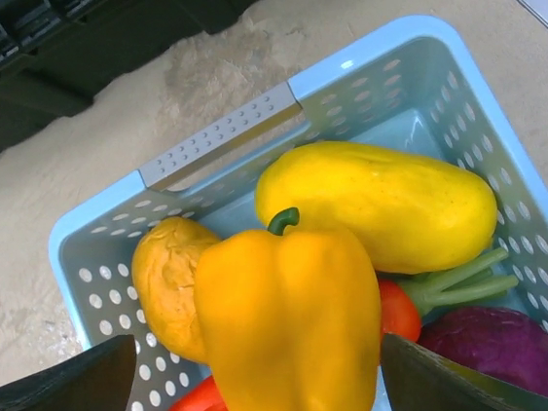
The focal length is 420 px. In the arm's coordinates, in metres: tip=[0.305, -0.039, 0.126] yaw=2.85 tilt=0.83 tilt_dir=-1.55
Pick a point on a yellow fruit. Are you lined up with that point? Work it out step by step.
Yellow fruit: pixel (382, 205)
Going straight down, the gripper lands at: (256, 342)
Error right in the image ~ 0.042 m
Error up in the image ~ 0.052 m
Image right, in the arm's axes = (cos(yaw), sin(yaw)) = (cos(2.85), sin(2.85)) = (-0.958, 0.287)
Image up, in the arm's axes = (-sin(yaw), cos(yaw)) = (-0.287, -0.958)
Move = error right * image right + error up * image up = 0.042 * (-0.958, 0.287) + 0.052 * (-0.287, -0.958) = (-0.055, -0.038) m
Goal = tip + move = (0.305, -0.039) + (-0.055, -0.038) = (0.250, -0.077) m
Distance to move = sqrt((-0.055)**2 + (-0.038)**2) = 0.067 m
Lined up (within 0.02 m)? 0.067 >= 0.02, so no
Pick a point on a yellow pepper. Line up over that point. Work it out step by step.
Yellow pepper: pixel (289, 331)
Going straight down, the gripper lands at: (256, 342)
Error right in the image ~ 0.011 m
Error up in the image ~ 0.003 m
Image right, in the arm's axes = (cos(yaw), sin(yaw)) = (cos(2.85), sin(2.85)) = (-0.958, 0.287)
Image up, in the arm's axes = (-sin(yaw), cos(yaw)) = (-0.287, -0.958)
Move = error right * image right + error up * image up = 0.011 * (-0.958, 0.287) + 0.003 * (-0.287, -0.958) = (-0.011, 0.000) m
Goal = tip + move = (0.305, -0.039) + (-0.011, 0.000) = (0.294, -0.039) m
Distance to move = sqrt((-0.011)**2 + 0.000**2) = 0.011 m
Lined up before moving (within 0.02 m)? 0.011 < 0.02, so yes
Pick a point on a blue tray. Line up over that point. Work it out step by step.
Blue tray: pixel (221, 136)
Going straight down, the gripper lands at: (256, 342)
Error right in the image ~ -0.025 m
Error up in the image ~ 0.082 m
Image right, in the arm's axes = (cos(yaw), sin(yaw)) = (cos(2.85), sin(2.85)) = (-0.958, 0.287)
Image up, in the arm's axes = (-sin(yaw), cos(yaw)) = (-0.287, -0.958)
Move = error right * image right + error up * image up = -0.025 * (-0.958, 0.287) + 0.082 * (-0.287, -0.958) = (0.000, -0.086) m
Goal = tip + move = (0.305, -0.039) + (0.000, -0.086) = (0.305, -0.125) m
Distance to move = sqrt(0.000**2 + (-0.086)**2) = 0.086 m
Lined up before moving (within 0.02 m)? 0.086 >= 0.02, so no
